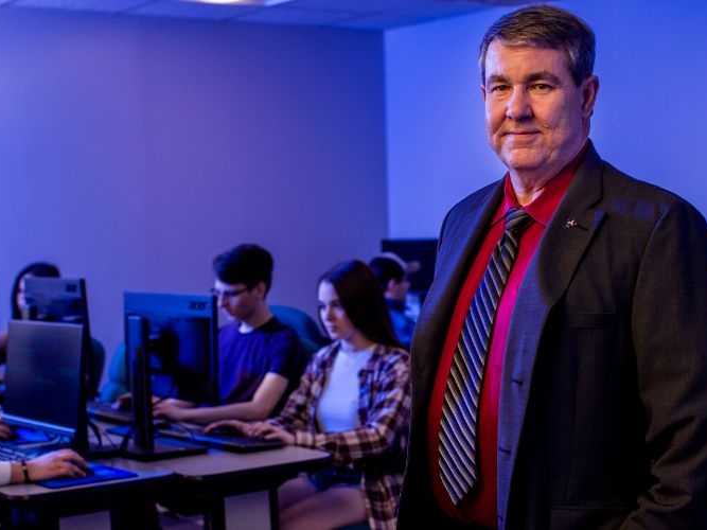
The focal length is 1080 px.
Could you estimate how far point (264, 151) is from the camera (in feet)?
24.6

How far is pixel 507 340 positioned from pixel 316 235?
622 cm

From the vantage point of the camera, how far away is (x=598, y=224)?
5.04ft

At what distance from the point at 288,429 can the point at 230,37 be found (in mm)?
4139

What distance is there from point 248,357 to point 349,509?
0.87 m

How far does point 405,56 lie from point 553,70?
6538 mm

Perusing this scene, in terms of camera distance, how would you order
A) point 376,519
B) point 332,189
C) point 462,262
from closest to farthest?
point 462,262 → point 376,519 → point 332,189

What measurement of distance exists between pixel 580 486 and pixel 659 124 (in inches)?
207

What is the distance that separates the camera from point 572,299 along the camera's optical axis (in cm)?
151

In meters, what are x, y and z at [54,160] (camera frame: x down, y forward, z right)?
(-0.64, 6.67, -1.83)

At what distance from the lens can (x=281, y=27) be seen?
296 inches

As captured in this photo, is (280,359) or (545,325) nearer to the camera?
(545,325)

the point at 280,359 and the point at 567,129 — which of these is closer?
the point at 567,129

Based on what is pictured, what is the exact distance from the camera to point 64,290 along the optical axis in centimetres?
421

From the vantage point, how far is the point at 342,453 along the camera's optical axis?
3397 millimetres

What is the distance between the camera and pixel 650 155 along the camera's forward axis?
21.3ft

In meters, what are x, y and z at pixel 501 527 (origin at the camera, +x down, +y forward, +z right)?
(0.37, 1.54, 0.21)

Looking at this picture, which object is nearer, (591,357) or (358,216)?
(591,357)

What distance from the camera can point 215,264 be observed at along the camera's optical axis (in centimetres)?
426

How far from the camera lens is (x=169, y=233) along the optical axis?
7071 mm

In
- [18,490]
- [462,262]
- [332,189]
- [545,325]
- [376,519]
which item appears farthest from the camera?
[332,189]

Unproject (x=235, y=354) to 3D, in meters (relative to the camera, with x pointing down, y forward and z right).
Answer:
(0.35, 4.21, -0.46)

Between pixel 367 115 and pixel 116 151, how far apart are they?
2025 millimetres
